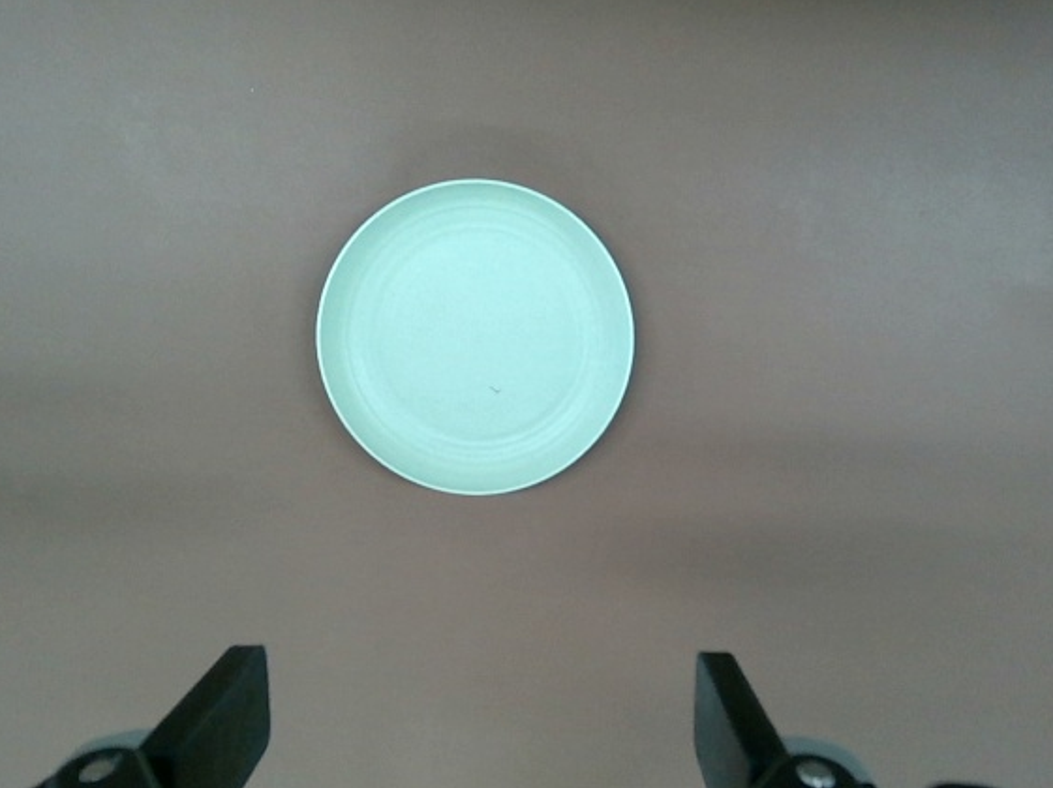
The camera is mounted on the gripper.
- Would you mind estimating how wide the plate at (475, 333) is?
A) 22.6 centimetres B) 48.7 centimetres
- A
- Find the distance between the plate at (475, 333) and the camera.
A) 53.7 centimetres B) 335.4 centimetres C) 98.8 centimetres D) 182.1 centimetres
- A
